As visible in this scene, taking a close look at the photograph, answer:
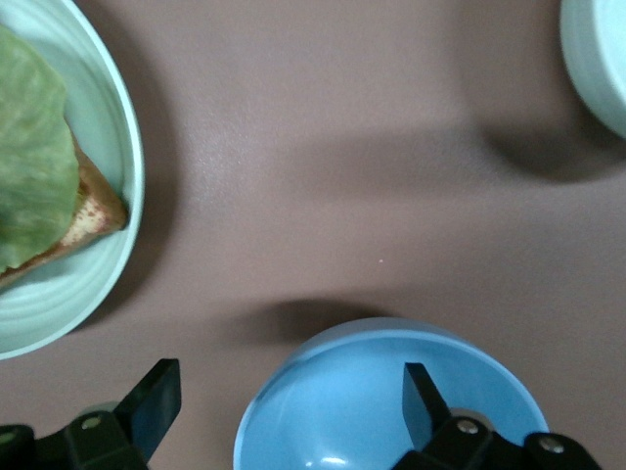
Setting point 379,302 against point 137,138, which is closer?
point 137,138

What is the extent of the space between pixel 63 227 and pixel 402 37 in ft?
0.589

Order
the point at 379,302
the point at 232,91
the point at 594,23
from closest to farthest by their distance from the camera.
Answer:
the point at 594,23 → the point at 232,91 → the point at 379,302

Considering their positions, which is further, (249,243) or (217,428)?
(217,428)

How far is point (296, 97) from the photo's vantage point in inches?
7.22

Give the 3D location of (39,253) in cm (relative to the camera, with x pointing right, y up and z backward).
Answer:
(-12.5, -0.6, -17.0)

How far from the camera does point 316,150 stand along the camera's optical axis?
0.188m

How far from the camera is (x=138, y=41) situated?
7.03 inches

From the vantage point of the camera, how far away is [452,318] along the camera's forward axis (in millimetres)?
205

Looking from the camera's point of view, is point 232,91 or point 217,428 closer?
point 232,91

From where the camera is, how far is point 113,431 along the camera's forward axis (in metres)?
0.100

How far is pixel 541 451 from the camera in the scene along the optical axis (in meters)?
0.093

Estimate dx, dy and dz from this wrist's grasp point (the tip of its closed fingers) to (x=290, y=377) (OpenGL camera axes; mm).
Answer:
(-3, -6, -23)

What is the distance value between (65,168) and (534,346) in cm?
24.6

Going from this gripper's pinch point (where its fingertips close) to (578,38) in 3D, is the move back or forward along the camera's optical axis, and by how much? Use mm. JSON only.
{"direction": "back", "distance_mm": 28}

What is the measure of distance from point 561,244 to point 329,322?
0.128 metres

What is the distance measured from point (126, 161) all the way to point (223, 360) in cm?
11.7

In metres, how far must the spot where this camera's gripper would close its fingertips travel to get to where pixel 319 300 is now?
0.051

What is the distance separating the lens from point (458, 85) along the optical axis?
180 mm

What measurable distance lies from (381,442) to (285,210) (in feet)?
0.444

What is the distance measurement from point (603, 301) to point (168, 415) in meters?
0.219

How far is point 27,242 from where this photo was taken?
0.551 ft

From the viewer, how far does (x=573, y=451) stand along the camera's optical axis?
93mm

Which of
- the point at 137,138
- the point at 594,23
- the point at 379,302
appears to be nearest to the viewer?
the point at 594,23

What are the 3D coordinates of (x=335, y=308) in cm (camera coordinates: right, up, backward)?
(1.1, -3.8, -20.5)

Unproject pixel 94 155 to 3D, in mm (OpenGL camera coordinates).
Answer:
(-110, 42, -187)

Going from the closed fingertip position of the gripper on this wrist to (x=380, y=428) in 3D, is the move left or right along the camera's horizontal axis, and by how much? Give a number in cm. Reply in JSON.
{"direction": "right", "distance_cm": 4.5}
